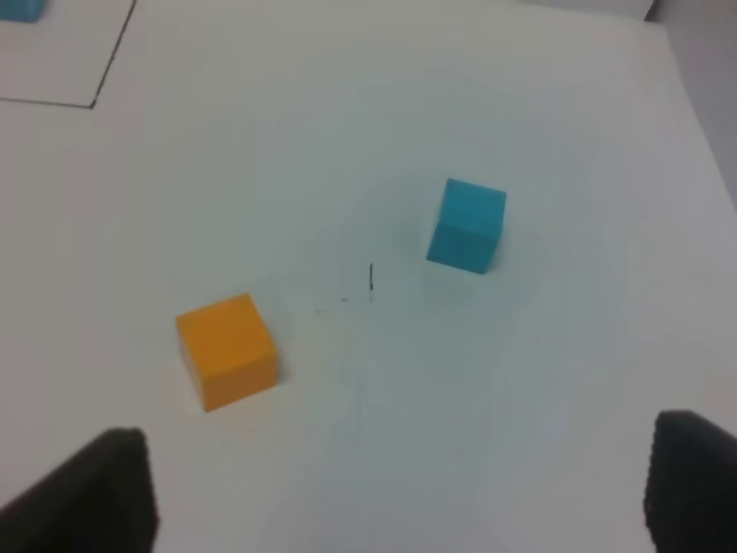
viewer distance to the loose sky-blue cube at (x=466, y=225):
17.1 in
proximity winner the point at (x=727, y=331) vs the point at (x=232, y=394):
the point at (x=232, y=394)
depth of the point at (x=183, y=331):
14.2 in
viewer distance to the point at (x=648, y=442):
15.6 in
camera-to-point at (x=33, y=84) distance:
21.0 in
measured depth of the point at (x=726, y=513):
3.8 in
